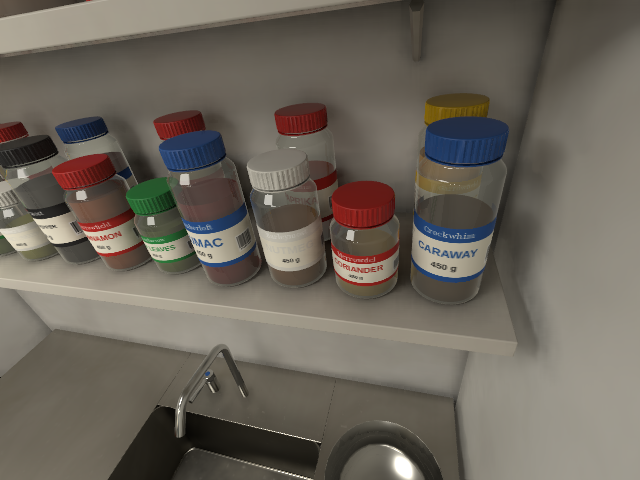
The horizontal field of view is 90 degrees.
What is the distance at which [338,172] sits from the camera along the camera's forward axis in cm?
55.6

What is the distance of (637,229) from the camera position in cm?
21.3

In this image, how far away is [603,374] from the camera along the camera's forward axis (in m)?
0.240

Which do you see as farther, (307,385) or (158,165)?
(307,385)

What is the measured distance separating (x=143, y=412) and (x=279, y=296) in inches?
31.06

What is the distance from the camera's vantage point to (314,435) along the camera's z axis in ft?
2.680

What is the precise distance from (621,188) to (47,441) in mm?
1312

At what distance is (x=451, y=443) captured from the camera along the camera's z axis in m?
0.767

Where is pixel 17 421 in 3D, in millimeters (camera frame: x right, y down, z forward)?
(-891, 535, 941)

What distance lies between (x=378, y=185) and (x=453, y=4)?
0.790 feet

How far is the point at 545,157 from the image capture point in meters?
0.369

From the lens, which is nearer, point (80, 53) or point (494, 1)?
point (494, 1)

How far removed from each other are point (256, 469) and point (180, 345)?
46.0 centimetres

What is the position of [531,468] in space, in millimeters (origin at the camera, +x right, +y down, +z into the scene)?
(238, 257, 359)

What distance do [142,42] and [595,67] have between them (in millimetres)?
595

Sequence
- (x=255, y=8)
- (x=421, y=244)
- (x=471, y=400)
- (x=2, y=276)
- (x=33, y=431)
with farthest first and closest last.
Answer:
(x=33, y=431)
(x=471, y=400)
(x=2, y=276)
(x=421, y=244)
(x=255, y=8)

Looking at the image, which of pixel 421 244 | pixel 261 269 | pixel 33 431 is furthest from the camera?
pixel 33 431

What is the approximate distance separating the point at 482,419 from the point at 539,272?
0.363 metres

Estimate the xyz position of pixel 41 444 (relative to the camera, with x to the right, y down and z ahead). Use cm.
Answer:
(-76.5, 56.2, 87.8)

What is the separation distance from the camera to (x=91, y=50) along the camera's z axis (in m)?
0.539

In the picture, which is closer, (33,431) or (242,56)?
(242,56)

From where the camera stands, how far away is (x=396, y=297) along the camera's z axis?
0.404 metres

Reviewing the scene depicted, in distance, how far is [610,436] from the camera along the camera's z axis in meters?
0.228
